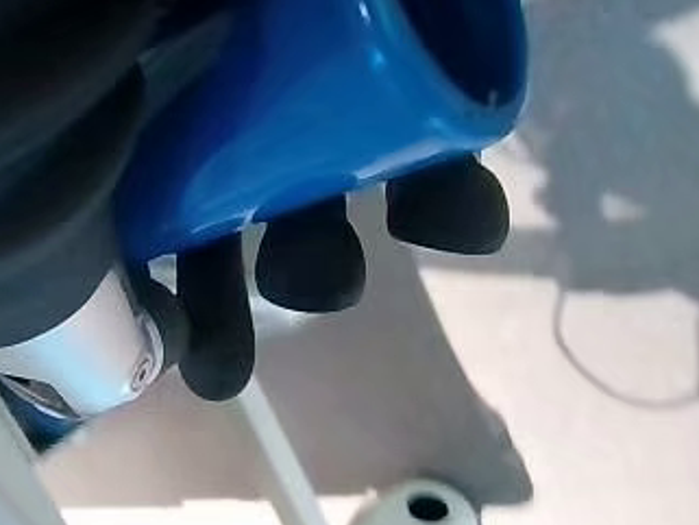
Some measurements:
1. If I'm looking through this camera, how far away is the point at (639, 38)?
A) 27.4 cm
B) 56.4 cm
B) 56.4 cm
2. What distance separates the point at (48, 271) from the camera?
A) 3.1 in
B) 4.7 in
A) 3.1 in
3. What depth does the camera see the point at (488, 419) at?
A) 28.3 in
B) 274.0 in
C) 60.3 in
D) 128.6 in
A) 28.3 in
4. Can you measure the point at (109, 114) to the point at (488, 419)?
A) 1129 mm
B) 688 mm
B) 688 mm
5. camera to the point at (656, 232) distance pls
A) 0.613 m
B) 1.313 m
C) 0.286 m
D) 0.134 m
A) 0.613 m
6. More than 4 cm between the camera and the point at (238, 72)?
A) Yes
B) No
A) Yes
